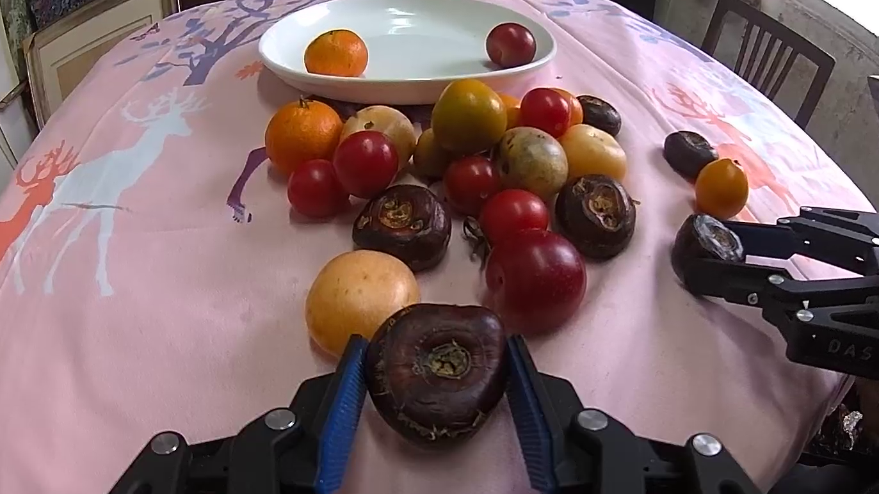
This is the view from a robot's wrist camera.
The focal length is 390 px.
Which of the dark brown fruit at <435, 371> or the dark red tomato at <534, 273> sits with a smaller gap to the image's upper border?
The dark red tomato.
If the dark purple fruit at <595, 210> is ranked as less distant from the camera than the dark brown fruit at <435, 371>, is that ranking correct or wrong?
Wrong.
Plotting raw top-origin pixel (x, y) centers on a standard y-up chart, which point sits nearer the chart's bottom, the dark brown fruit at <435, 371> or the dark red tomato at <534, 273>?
The dark red tomato.
